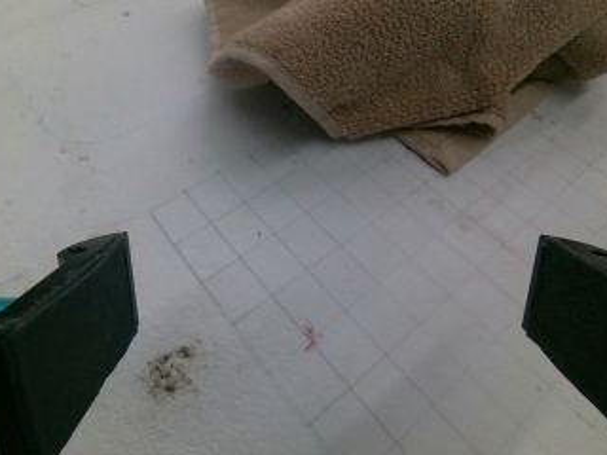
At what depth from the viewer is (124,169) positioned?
208 mm

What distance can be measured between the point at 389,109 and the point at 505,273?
0.098 m

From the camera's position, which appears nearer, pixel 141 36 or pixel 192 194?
pixel 192 194

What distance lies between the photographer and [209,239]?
0.187m

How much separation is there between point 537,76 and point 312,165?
0.157 metres

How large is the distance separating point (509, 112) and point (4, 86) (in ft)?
0.990

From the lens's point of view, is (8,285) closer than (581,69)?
Yes

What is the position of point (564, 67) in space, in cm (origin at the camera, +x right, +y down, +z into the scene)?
(15.4, -9.5, 24.8)

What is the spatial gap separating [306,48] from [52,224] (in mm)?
144

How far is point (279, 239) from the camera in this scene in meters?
0.188

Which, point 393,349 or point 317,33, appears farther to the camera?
point 317,33

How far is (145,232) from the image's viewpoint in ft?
0.616

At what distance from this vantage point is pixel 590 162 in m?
0.222

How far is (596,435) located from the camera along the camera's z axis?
14.8 centimetres

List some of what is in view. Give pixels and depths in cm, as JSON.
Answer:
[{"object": "towel", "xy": [418, 57], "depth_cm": 20.1}]

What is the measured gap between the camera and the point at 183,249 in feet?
0.603

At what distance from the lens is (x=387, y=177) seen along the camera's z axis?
21.1 centimetres

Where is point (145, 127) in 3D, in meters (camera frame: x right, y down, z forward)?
(-0.088, -0.055, 0.226)
